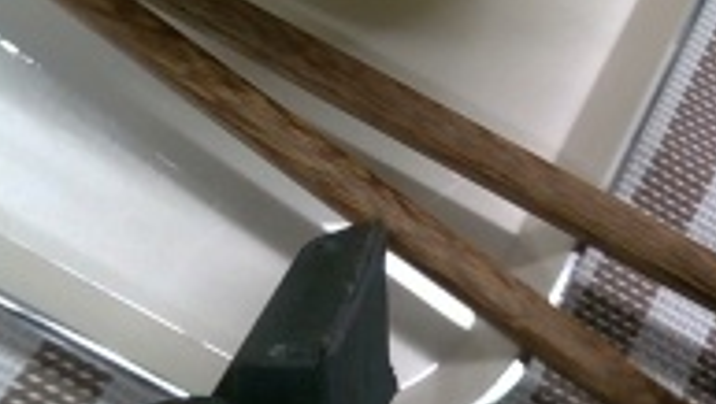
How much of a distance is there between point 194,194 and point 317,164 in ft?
0.090

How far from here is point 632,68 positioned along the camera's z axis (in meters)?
0.140

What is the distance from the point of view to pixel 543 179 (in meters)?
0.111

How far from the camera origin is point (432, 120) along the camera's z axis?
0.113 m

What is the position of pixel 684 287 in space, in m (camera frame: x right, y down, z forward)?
(0.046, 0.012, 0.107)

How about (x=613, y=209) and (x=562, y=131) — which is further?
(x=562, y=131)

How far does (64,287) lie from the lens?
0.417 ft

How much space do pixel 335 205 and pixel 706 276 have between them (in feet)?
0.169

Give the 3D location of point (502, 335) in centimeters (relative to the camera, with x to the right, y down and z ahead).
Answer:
(2.1, 1.9, 11.2)

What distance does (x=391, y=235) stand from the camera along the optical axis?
0.360 feet

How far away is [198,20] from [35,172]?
0.037 m

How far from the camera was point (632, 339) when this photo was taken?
5.16 inches

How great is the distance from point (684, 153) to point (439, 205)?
0.156 feet

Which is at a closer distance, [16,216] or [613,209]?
[613,209]

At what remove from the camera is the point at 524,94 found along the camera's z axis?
14.1 cm

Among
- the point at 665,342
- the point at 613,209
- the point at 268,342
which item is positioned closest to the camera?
the point at 268,342

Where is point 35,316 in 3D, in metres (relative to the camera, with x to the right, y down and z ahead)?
(-0.041, 0.015, 0.112)

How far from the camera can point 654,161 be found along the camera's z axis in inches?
5.52

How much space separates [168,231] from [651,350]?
8.1 cm

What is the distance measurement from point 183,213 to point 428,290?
40 millimetres

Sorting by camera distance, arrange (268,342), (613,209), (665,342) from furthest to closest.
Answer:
(665,342) → (613,209) → (268,342)

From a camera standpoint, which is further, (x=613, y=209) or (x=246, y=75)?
(x=246, y=75)

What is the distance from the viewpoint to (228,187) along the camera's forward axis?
5.26 inches
